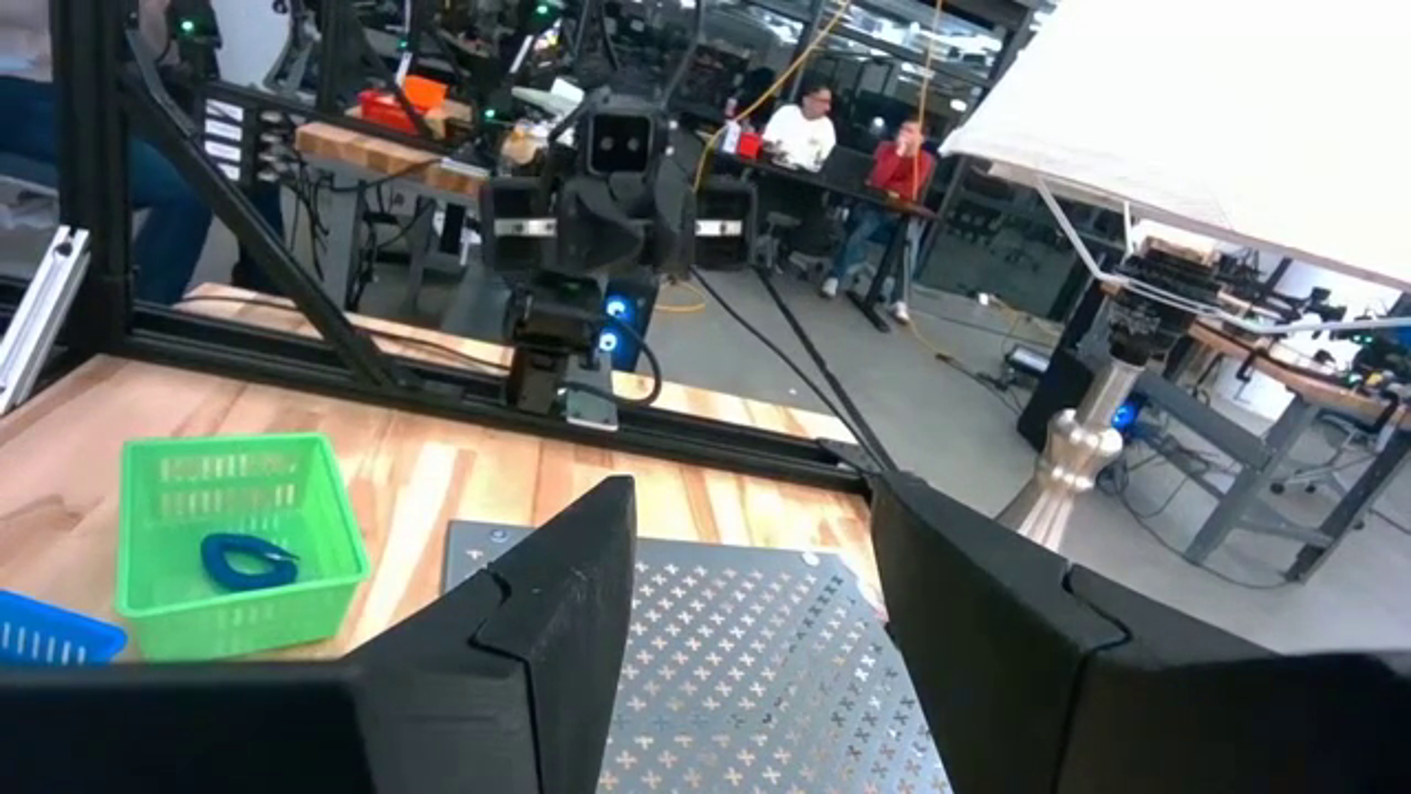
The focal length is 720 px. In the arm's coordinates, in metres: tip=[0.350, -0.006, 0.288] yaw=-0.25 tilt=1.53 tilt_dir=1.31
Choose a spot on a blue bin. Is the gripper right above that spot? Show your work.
Blue bin: pixel (56, 638)
Going straight down, the gripper lands: below the picture
Offset right in the picture ≈ -0.250 m
Offset up in the picture ≈ 0.158 m
Picture right, in the arm's axes = (cos(yaw), sin(yaw)) = (cos(-0.25), sin(-0.25)) = (0.969, -0.247)
Picture up, in the arm's axes = (-sin(yaw), cos(yaw)) = (0.247, 0.969)
Move = offset right * picture right + offset up * picture up = -0.250 * (0.969, -0.247) + 0.158 * (0.247, 0.969) = (-0.203, 0.215) m
New position = tip + move = (0.350, -0.006) + (-0.203, 0.215) = (0.147, 0.209) m
Length of the move = sqrt((-0.203)^2 + 0.215^2) = 0.296 m
Lined up (within 0.02 m)? 0.296 >= 0.02, so no
